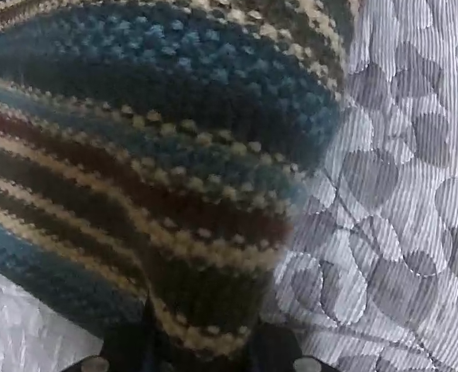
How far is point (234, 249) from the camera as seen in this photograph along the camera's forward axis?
88 millimetres

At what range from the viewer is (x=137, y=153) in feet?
0.296

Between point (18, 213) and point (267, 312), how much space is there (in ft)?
0.387

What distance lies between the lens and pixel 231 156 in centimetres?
8.5

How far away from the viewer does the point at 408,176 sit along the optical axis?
128 mm

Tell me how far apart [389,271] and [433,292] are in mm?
19

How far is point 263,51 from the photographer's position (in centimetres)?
8.3

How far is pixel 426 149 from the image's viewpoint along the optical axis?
0.127 m

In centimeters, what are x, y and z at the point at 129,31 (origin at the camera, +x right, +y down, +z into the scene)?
(-2.5, -4.0, 8.5)

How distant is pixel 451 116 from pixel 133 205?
0.414 feet

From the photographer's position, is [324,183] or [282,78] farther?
[324,183]

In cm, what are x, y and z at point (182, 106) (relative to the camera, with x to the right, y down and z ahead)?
(-1.1, -1.9, 8.3)

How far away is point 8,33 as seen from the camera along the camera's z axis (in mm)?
141

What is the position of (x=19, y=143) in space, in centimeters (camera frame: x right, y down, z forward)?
(-8.9, -2.0, 13.6)

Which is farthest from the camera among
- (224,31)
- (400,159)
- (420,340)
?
(400,159)

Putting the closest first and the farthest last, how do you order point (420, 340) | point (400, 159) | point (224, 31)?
point (224, 31), point (420, 340), point (400, 159)

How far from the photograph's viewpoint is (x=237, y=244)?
0.088 meters

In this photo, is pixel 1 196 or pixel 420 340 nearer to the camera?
pixel 420 340

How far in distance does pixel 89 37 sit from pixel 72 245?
0.078 meters

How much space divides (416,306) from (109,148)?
4.60 inches

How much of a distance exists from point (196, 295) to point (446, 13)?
16.2 cm

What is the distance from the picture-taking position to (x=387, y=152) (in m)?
0.135

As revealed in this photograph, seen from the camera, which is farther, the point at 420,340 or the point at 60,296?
the point at 60,296
